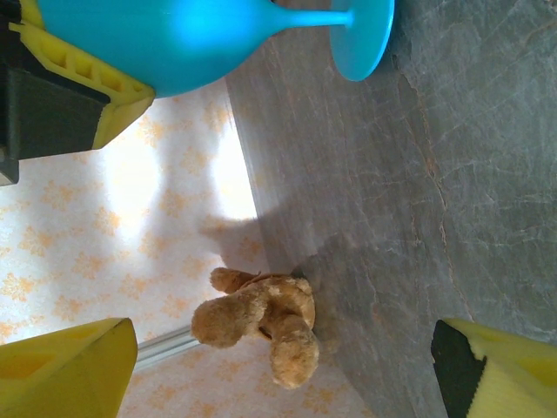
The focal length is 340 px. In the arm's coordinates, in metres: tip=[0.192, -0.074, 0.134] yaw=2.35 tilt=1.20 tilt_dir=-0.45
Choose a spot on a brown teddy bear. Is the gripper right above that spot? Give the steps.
Brown teddy bear: pixel (271, 306)
Spot straight below the gripper: right of the picture
Error right in the picture ≈ -0.199 m
Error up in the picture ≈ -0.342 m
Picture right, in the arm's axes = (cos(yaw), sin(yaw)) = (cos(2.35), sin(2.35)) = (-0.703, 0.711)
Picture up, in the arm's axes = (-sin(yaw), cos(yaw)) = (-0.711, -0.703)
Move = error right × picture right + error up × picture up = -0.199 × (-0.703, 0.711) + (-0.342) × (-0.711, -0.703) = (0.383, 0.099) m
Target = tip + move = (0.192, -0.074) + (0.383, 0.099) = (0.575, 0.025) m
Distance to move = √(0.383² + 0.099²) = 0.396 m
Lined up (within 0.02 m)? 0.396 ≥ 0.02, so no
